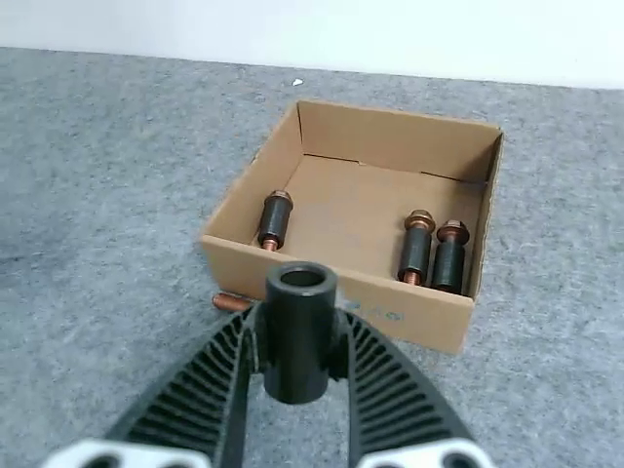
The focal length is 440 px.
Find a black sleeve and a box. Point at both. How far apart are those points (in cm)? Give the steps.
Black sleeve: pixel (299, 327), depth ≈ 10.8 cm
Box: pixel (409, 317), depth ≈ 23.4 cm
Gap across the image ≈ 5.6 cm
Depth gap = 23.4 − 10.8 = 12.6 cm
Distance = √(gap across the image² + depth gap²) = √(5.6² + 12.6²) = 13.8 cm
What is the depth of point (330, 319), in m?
0.112
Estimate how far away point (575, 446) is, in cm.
21.1
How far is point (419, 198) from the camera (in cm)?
33.1
